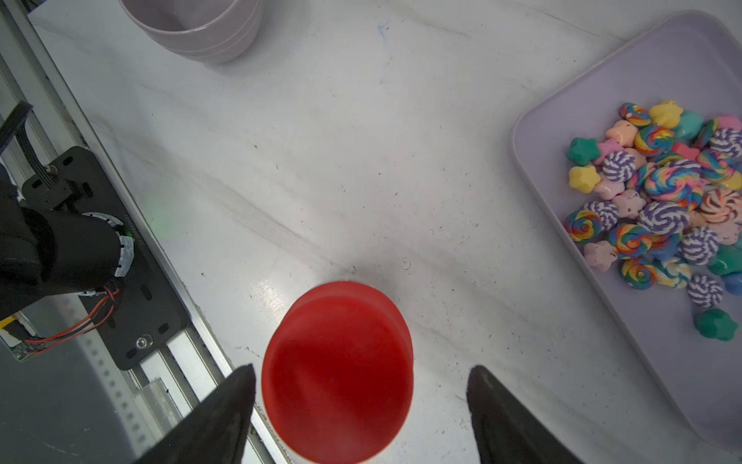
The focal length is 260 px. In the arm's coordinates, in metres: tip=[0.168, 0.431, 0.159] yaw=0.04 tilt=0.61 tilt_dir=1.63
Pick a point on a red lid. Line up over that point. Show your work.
Red lid: at (336, 374)
Spot straight below the gripper: (362, 369)
Error right in the picture ~ -0.010 m
Error up in the picture ~ -0.002 m
Picture right, in the arm's axes = (cos(yaw), sin(yaw)) = (cos(0.04), sin(0.04)) = (0.999, 0.040)
Picture up, in the arm's axes = (-sin(yaw), cos(yaw)) = (-0.040, 0.999)
Move = error right * picture right + error up * picture up = -0.010 * (0.999, 0.040) + (-0.002) * (-0.040, 0.999) = (-0.010, -0.002) m
Target = tip + move = (0.168, 0.431) + (-0.010, -0.002) = (0.158, 0.429) m
Length of the move = sqrt((-0.010)**2 + (-0.002)**2) = 0.010 m
Lined up already (within 0.02 m)? 0.010 < 0.02, so yes
